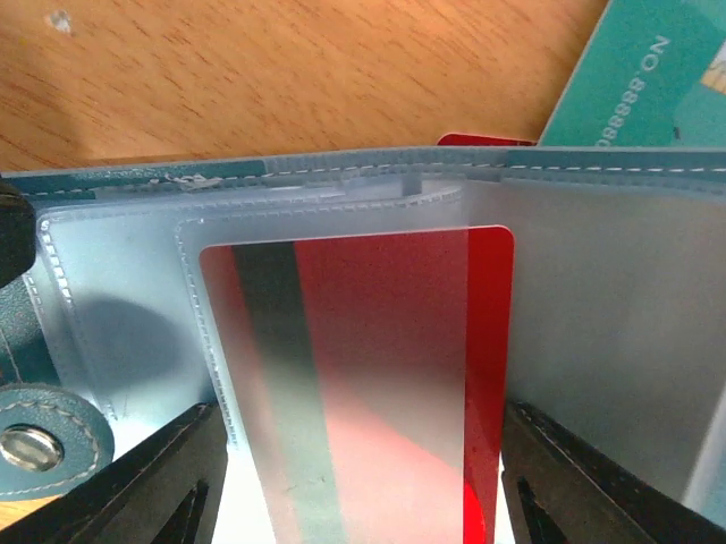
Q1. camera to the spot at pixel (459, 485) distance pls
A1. 0.099 m

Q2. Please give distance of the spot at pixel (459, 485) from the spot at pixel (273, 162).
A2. 0.080 m

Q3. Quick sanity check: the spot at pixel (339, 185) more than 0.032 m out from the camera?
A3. yes

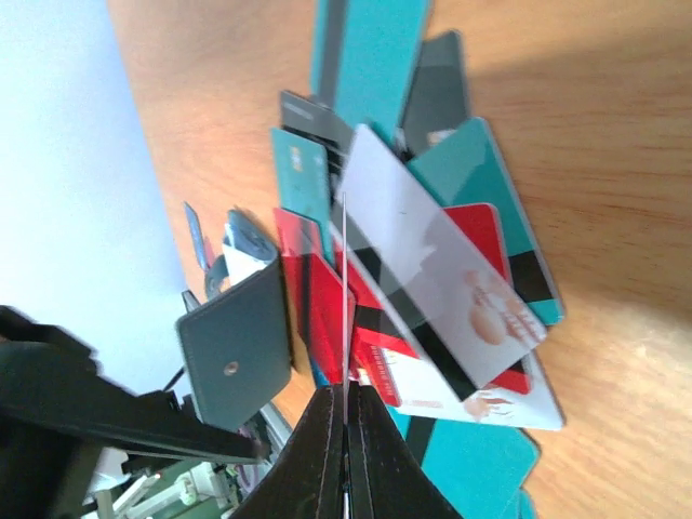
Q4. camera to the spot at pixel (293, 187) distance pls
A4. 0.202 m

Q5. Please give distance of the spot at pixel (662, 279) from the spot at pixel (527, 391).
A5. 0.050 m

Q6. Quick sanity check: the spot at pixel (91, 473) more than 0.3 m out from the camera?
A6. no

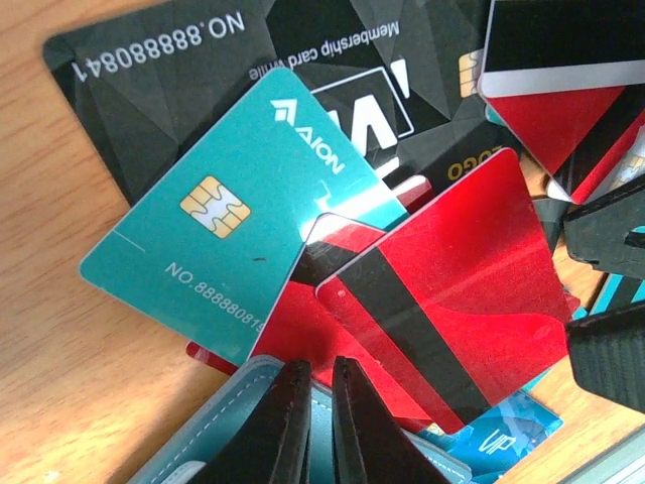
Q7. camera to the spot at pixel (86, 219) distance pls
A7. 0.069 m

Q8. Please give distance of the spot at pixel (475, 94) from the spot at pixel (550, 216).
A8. 0.048 m

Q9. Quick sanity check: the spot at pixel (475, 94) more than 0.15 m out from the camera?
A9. no

